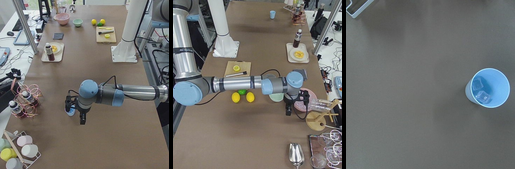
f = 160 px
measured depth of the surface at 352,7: 0.41m
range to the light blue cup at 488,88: 0.38m
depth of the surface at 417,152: 0.38m
